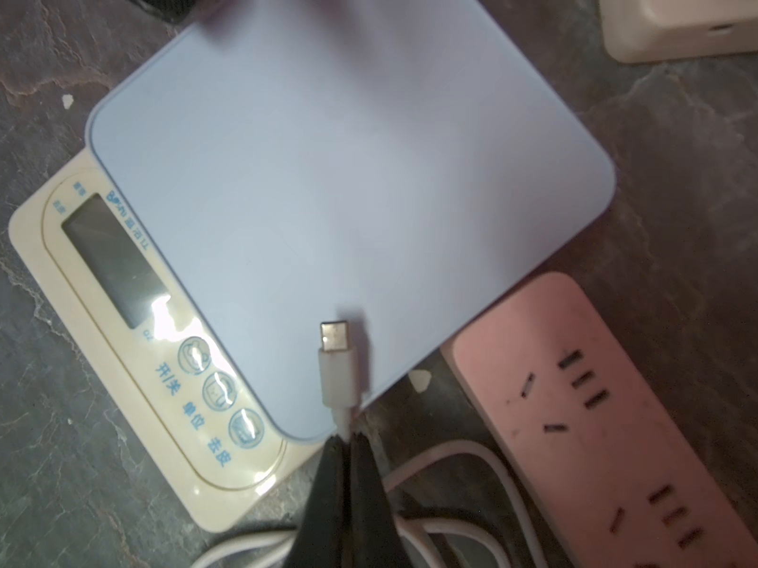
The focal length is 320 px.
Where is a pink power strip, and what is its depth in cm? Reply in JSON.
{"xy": [602, 418], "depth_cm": 9.4}
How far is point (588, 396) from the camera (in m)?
0.095
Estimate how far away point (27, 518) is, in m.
0.131
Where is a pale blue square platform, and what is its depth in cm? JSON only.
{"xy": [332, 172], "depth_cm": 9.9}
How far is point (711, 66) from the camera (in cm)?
12.6
